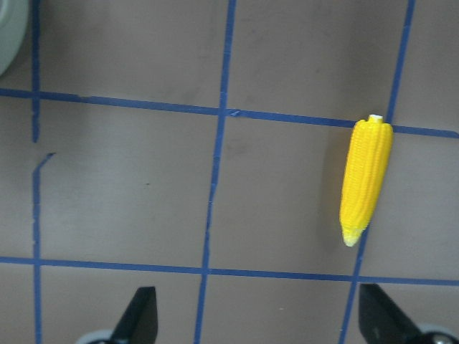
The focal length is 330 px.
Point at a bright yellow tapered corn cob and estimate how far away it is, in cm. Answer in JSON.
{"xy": [370, 145], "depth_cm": 43.1}
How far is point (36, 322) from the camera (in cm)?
50.7
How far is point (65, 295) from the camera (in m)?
0.499
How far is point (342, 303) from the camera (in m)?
0.537
